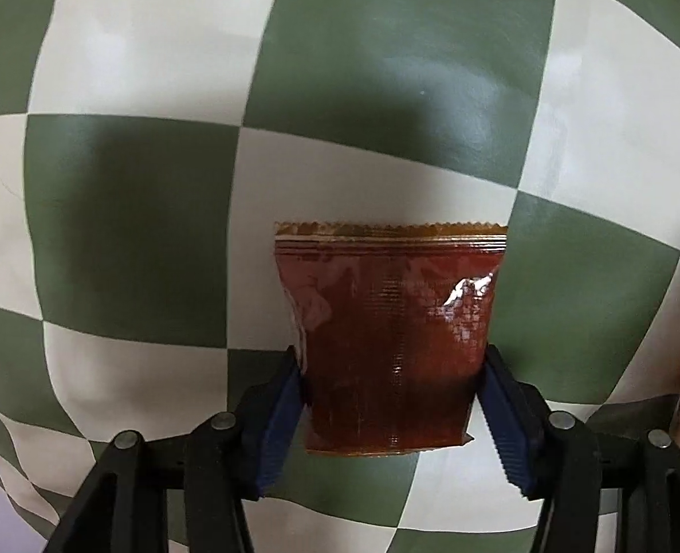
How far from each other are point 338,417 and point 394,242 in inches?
2.20

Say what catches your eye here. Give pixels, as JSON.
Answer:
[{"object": "green-and-cream checked tabletop", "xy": [405, 43]}]

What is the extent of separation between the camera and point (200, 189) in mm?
103

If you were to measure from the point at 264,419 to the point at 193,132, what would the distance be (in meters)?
0.085

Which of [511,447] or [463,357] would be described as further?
[463,357]

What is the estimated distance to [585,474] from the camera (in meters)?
0.047

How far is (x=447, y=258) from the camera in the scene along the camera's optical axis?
0.088m

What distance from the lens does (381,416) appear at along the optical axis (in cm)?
10.1

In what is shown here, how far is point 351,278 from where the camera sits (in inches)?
3.52

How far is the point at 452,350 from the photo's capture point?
93 millimetres

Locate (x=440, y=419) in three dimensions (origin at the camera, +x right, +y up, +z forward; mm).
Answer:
(30, -45, 100)

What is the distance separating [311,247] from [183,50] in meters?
0.076

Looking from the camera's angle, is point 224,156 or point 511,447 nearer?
point 511,447

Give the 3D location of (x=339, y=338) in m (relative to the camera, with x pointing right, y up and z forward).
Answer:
(0.000, -0.017, 0.095)

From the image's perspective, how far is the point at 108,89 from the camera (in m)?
0.088

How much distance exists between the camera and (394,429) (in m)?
0.102

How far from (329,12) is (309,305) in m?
0.085
